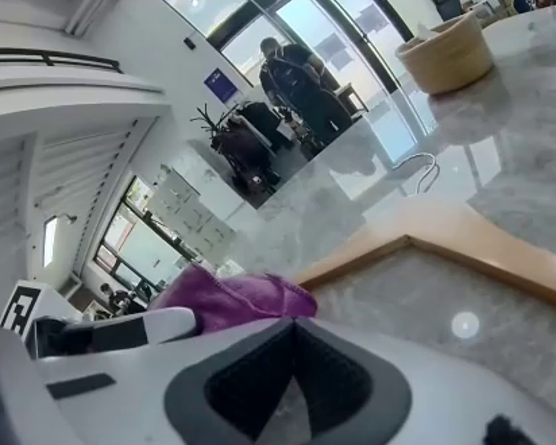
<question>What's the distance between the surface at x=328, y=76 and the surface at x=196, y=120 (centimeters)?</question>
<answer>211.5</answer>
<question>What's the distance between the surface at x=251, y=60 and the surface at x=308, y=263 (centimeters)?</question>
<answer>345.1</answer>
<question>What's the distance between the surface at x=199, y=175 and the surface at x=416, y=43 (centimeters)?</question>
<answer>281.9</answer>
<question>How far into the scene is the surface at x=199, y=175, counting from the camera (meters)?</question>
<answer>2.706</answer>
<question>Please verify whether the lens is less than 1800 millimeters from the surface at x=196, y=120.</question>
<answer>No.</answer>
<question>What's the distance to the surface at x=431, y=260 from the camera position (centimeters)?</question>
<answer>11.3</answer>
